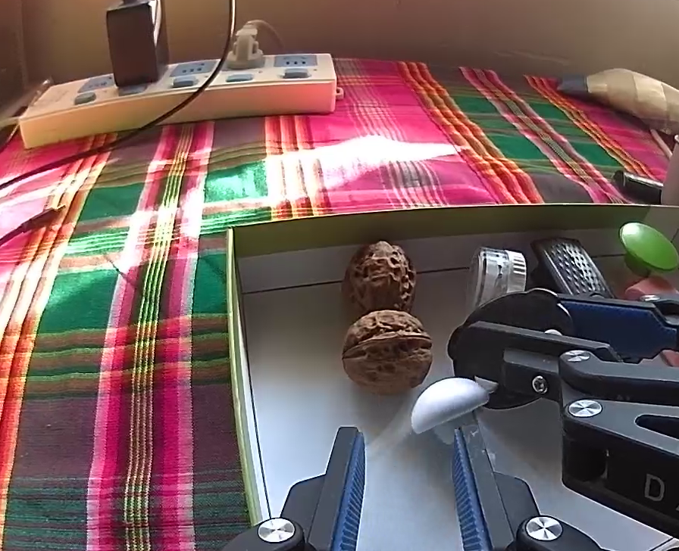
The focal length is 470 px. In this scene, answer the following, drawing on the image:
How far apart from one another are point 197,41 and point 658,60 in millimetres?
580

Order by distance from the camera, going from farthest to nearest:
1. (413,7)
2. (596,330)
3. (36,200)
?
(413,7)
(36,200)
(596,330)

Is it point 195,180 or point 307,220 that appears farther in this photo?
point 195,180

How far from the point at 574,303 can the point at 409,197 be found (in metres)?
0.123

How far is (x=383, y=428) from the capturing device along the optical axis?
0.146 meters

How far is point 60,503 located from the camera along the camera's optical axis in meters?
0.122

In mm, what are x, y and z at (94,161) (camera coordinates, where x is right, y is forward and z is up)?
(-168, 281, 80)

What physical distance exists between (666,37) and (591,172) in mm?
387

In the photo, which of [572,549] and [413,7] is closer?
[572,549]

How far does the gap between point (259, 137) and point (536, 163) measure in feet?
0.609

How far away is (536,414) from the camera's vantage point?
0.151 m

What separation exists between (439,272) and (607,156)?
0.231 meters

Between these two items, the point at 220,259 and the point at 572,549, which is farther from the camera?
the point at 220,259

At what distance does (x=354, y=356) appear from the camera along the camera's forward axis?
147 mm

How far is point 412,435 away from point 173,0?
49.2 cm

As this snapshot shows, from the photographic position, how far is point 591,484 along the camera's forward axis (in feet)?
0.246

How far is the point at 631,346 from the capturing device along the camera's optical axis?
13.0 centimetres

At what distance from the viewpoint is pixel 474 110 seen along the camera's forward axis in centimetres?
35.5

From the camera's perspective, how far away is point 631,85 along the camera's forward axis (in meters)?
0.380

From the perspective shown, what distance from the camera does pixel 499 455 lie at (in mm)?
140

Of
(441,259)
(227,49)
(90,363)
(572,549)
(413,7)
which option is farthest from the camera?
(413,7)

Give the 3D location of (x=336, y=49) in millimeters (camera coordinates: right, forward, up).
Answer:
(-10, 479, 253)

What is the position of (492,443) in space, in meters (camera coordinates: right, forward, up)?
(0.051, 0.143, -0.056)
